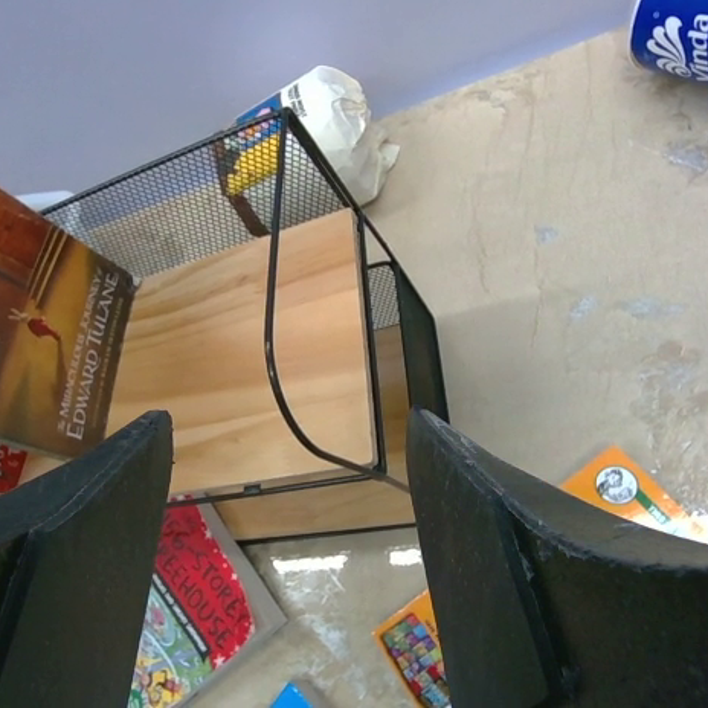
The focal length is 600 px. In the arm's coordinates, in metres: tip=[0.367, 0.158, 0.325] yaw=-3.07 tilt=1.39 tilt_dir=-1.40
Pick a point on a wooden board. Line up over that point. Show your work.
Wooden board: pixel (193, 360)
Going straight down, the gripper lands at: (520, 573)
Error right in the picture ≈ -0.139 m
Error up in the picture ≈ 0.109 m
Picture right, in the arm's axes = (cos(yaw), sin(yaw)) = (cos(-3.07), sin(-3.07)) = (-0.997, -0.072)
Picture up, in the arm's axes = (-sin(yaw), cos(yaw)) = (0.072, -0.997)
Move = error right · picture right + error up · picture up = -0.139 · (-0.997, -0.072) + 0.109 · (0.072, -0.997) = (0.146, -0.099) m
Target = tip + move = (0.367, 0.158) + (0.146, -0.099) = (0.513, 0.059) m
Distance to move = √(0.146² + (-0.099)²) = 0.176 m
Lined up before moving (within 0.02 m)? 0.176 ≥ 0.02, so no
